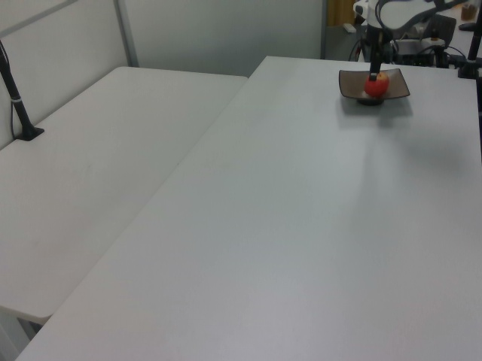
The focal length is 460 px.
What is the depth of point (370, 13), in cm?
121.7
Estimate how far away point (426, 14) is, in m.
1.033
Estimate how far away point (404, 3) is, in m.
1.045
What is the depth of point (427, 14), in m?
1.032
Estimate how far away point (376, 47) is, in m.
1.279
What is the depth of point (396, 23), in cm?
107.9
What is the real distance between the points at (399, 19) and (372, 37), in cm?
19.6
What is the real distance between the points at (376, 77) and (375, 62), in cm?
6.8
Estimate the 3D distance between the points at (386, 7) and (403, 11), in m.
0.041
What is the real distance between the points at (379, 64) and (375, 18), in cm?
12.8
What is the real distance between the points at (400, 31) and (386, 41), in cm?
17.1
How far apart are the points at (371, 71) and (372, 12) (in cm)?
16.3
